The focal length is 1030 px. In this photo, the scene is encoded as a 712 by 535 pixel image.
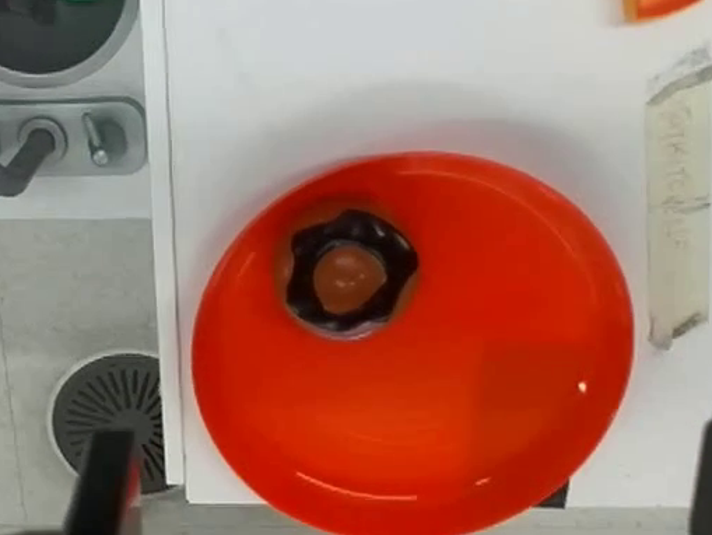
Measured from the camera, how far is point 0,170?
0.662 m

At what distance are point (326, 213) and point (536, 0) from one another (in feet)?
0.368

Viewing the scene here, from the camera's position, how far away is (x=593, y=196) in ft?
1.436

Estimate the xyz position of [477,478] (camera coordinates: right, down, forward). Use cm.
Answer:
(5.6, 9.8, 48.1)

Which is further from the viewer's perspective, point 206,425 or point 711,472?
point 206,425

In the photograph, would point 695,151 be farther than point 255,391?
No

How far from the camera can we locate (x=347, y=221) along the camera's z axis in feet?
1.359

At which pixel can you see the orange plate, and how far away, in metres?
(434, 402), 0.468 metres

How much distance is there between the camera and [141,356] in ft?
4.434

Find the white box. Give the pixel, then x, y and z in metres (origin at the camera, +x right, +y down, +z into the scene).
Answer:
(350, 3), at (-0.003, -0.101, 0.407)

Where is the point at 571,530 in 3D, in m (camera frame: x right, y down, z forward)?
(0.306, 0.379, 1.496)

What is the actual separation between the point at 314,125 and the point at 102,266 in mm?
948

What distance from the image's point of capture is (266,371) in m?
0.459

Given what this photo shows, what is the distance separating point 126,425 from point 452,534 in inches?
38.62

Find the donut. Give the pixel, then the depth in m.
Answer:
(347, 276), 0.423 m

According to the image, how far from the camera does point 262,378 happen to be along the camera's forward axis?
0.460 metres

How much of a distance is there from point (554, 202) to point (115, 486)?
0.311 metres

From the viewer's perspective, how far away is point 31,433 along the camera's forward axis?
140.4cm

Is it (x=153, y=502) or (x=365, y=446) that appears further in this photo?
(x=153, y=502)

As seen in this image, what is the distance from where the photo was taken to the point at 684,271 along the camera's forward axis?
44.9cm
